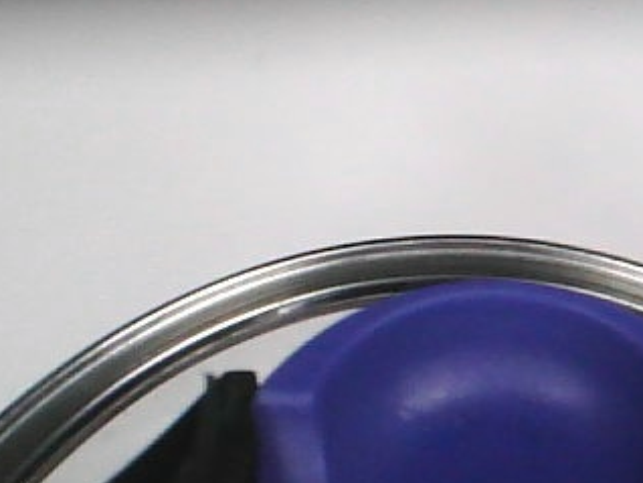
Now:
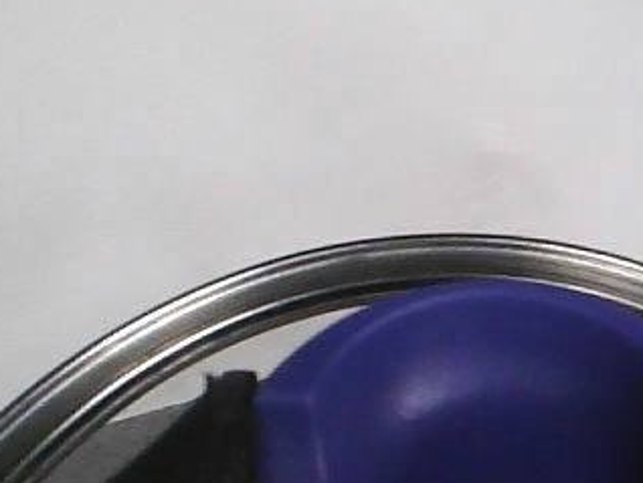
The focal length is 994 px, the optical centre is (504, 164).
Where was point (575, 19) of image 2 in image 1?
out of view
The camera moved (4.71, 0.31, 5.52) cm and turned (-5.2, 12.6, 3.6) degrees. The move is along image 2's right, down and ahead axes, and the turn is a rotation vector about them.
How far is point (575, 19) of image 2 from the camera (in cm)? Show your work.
Match in image 1: out of view, so can't triangulate
Estimated depth ≈ 45.5 cm
